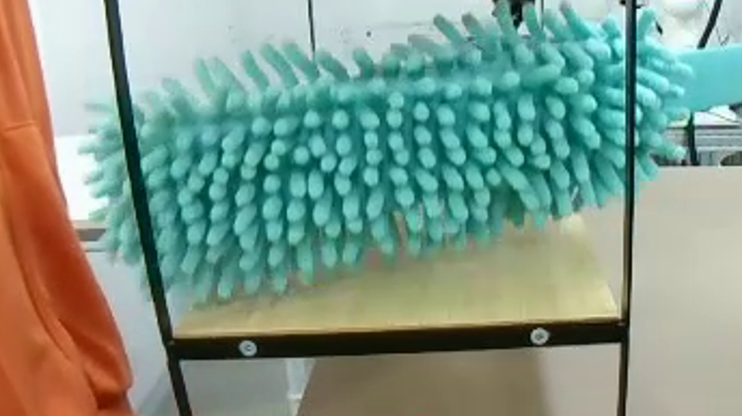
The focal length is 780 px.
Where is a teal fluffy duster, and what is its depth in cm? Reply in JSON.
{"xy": [303, 164], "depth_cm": 30.7}
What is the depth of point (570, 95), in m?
0.313
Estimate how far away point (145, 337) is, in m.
1.983
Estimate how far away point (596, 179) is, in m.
0.331
